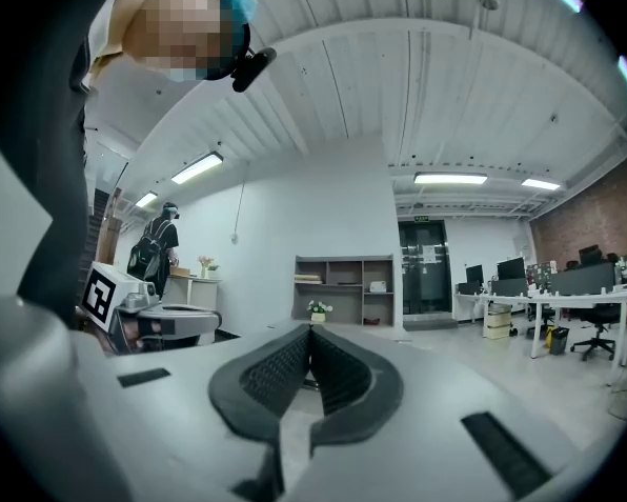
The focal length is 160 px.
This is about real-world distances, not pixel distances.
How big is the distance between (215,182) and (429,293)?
555.6 centimetres

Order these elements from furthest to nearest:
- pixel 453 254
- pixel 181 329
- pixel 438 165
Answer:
pixel 453 254
pixel 438 165
pixel 181 329

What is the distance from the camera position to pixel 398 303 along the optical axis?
1.303 meters

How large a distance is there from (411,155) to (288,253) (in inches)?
94.69

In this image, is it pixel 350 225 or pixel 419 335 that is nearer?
pixel 350 225

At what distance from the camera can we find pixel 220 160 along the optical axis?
71.36 inches

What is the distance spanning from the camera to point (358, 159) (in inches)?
68.67

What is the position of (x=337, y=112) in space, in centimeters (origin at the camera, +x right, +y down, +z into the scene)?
(28.8, -166.1, 154.2)

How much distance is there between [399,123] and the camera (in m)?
1.590

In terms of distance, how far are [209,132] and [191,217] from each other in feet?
5.157

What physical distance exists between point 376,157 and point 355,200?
25.82 inches

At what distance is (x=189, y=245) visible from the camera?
2364 mm

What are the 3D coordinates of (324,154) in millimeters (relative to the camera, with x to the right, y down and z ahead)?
(148, -1274, 1909)

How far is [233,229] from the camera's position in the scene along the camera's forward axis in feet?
6.883

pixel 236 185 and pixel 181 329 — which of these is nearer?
pixel 181 329

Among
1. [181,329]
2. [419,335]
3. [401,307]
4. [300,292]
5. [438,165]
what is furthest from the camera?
[419,335]

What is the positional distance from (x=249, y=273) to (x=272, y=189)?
1127mm

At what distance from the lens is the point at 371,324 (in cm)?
127.3

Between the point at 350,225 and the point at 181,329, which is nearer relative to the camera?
the point at 181,329

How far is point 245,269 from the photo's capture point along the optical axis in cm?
188.2

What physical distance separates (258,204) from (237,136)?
1081mm

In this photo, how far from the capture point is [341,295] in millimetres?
1472

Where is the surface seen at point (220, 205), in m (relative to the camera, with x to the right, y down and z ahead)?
(-1.505, -0.732, 2.314)
